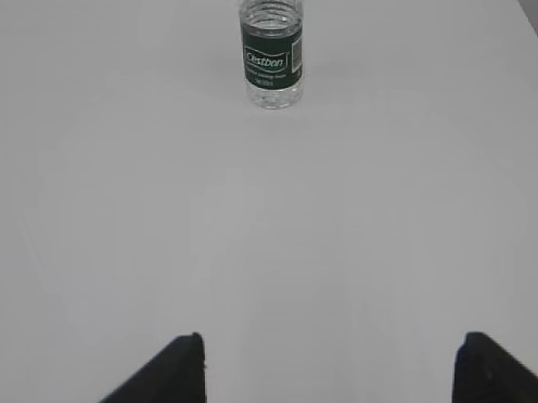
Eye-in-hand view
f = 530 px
The bottle near (271, 22) appears at a camera distance of 47.4 cm.
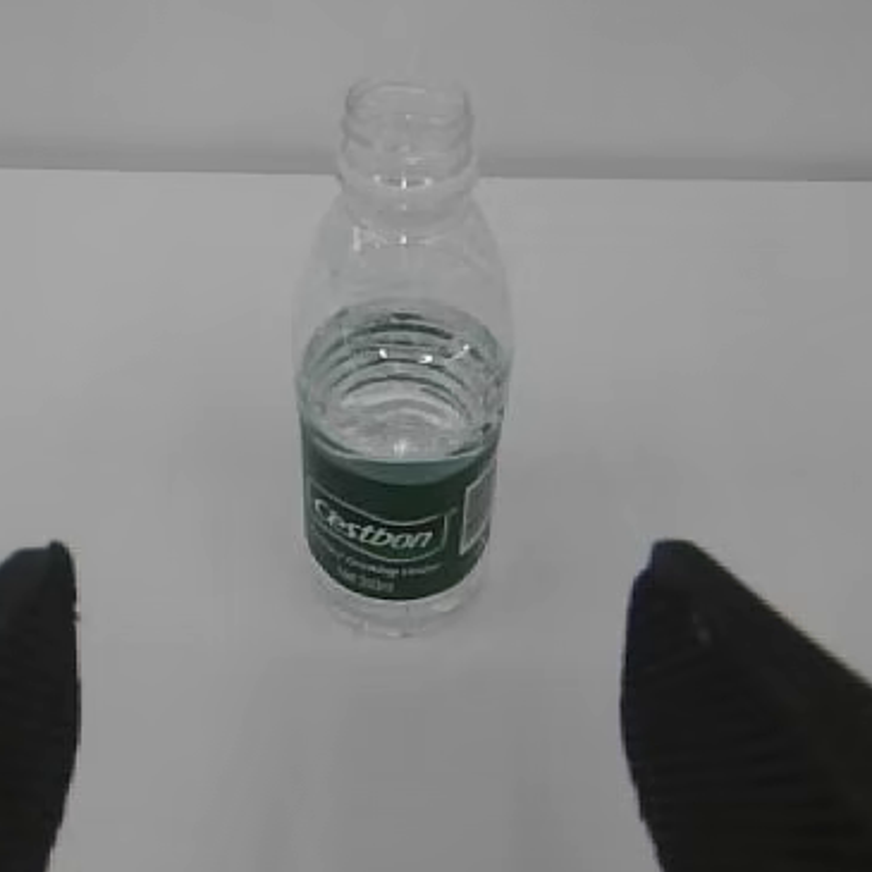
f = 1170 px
The bottle near (404, 323) appears at a camera distance of 29.8 cm.
